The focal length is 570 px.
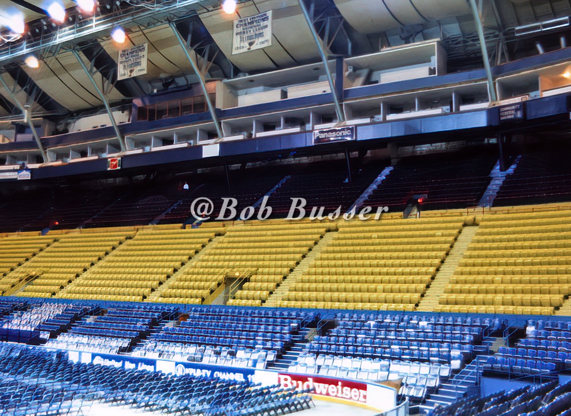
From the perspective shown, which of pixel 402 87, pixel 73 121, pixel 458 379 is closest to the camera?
pixel 458 379

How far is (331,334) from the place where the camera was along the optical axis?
1726cm

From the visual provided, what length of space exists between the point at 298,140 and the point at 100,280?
1143 cm

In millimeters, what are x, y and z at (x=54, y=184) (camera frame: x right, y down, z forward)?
(-16885, -1699, 41743)

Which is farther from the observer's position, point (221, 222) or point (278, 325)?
point (221, 222)

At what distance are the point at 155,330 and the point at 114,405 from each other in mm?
6910

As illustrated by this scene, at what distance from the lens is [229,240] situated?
27.8 meters

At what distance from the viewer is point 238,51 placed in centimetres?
2432

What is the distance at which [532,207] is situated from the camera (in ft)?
73.2

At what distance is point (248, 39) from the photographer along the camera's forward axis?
24.2m

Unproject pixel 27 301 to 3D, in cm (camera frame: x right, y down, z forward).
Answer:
(-1194, 436, 2649)

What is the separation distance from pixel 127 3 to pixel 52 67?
924 cm

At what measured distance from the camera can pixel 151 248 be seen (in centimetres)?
2941

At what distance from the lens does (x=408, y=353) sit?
48.7ft

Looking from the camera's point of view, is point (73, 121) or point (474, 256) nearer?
point (474, 256)

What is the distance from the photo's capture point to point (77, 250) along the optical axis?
31.9 metres

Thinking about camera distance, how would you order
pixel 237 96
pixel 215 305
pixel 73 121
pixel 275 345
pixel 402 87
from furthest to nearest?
pixel 73 121
pixel 237 96
pixel 402 87
pixel 215 305
pixel 275 345

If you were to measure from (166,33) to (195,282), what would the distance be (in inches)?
543

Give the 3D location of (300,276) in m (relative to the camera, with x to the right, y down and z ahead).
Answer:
(0.58, 2.69, 22.31)

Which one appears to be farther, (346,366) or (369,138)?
(369,138)

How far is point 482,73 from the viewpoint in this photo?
79.5 ft

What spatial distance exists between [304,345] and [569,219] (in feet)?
35.3

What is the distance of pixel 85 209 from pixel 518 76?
1129 inches
